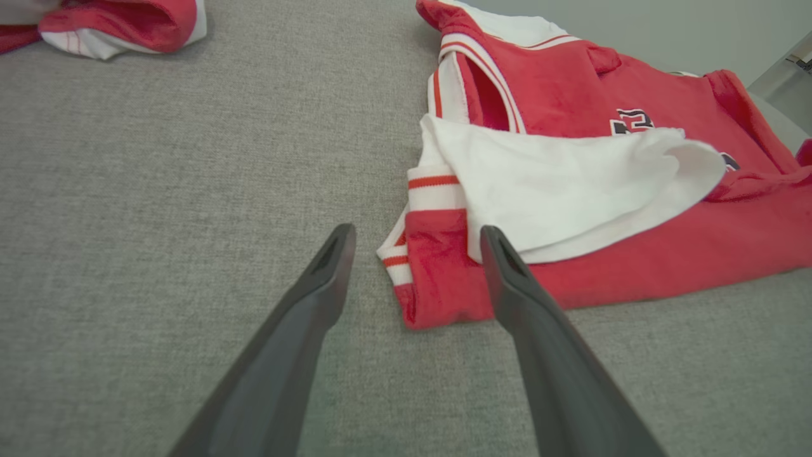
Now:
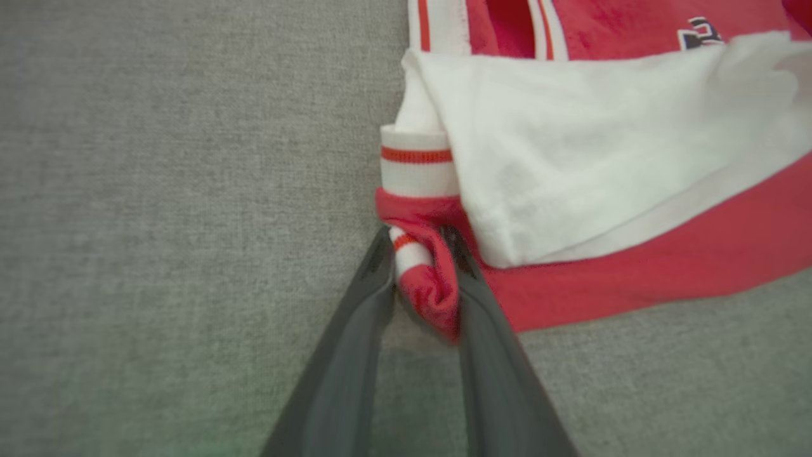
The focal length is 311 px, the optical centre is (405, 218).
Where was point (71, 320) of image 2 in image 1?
[192, 260]
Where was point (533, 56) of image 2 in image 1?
[508, 129]
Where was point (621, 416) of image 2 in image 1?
hidden
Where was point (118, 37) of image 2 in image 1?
[232, 93]
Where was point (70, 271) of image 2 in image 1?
[195, 231]
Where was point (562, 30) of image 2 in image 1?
[526, 113]
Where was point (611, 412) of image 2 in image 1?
hidden
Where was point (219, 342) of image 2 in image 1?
[286, 283]
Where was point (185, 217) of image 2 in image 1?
[271, 207]
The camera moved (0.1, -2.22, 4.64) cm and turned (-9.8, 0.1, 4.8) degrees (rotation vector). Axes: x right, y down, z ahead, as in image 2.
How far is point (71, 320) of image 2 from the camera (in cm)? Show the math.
Same point in image 1: (192, 260)
Lens distortion: too large to triangulate
Estimated depth ≈ 7.1 cm
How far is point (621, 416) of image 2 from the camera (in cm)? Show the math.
Same point in image 1: hidden, so can't triangulate
Estimated depth ≈ 8.4 cm
